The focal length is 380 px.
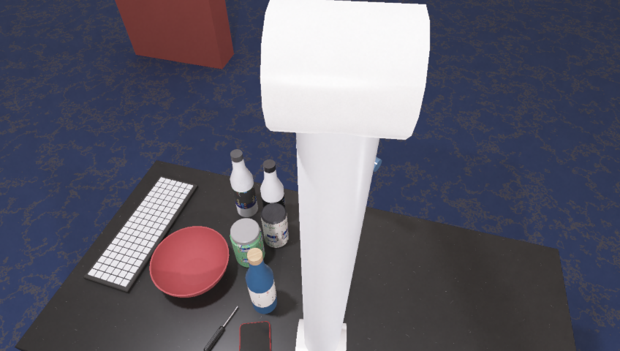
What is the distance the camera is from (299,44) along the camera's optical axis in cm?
20.5

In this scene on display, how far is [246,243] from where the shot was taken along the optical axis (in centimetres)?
89.2

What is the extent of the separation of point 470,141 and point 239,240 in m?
2.059

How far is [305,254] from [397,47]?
25.6cm

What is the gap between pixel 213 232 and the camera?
97.4cm

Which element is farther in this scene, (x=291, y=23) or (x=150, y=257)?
(x=150, y=257)

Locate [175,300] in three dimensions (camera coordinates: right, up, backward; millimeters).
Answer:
(-329, -306, -921)

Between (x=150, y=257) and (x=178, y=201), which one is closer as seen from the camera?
(x=150, y=257)

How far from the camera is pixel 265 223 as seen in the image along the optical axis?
0.934m

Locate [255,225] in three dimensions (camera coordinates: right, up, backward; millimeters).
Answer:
(-133, -122, -917)

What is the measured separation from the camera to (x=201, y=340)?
0.858m

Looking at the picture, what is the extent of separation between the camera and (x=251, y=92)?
2.842 m

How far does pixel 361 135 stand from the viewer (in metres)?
0.247

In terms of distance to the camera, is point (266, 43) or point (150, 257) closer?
point (266, 43)

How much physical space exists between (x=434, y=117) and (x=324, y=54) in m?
2.624

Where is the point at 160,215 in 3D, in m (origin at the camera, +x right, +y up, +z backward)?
(-0.425, -0.113, -1.067)

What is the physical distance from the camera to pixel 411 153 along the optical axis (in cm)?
242.0

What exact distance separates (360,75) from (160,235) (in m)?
0.954

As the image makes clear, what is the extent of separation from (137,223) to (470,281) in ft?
2.981

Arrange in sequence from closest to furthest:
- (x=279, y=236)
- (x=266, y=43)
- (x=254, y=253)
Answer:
(x=266, y=43), (x=254, y=253), (x=279, y=236)

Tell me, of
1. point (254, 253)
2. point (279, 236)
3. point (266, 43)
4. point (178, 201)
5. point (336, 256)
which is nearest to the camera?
point (266, 43)

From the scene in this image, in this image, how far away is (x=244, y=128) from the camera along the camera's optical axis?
8.445 ft

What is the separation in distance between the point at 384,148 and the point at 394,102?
7.485 feet
